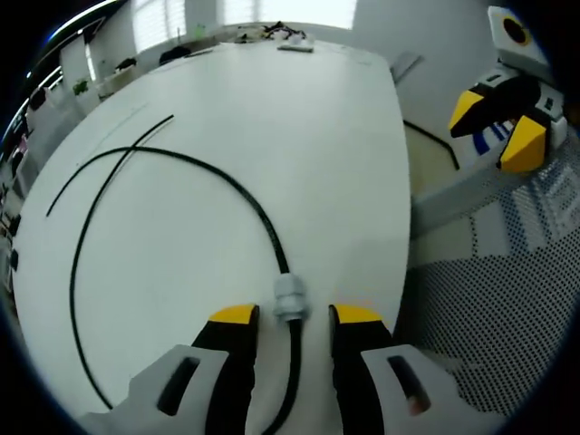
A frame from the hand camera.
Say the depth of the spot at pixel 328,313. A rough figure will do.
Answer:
approximately 13 centimeters
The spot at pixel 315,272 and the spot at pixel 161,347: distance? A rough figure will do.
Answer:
approximately 14 centimeters
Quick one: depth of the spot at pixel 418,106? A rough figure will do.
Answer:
approximately 171 centimeters
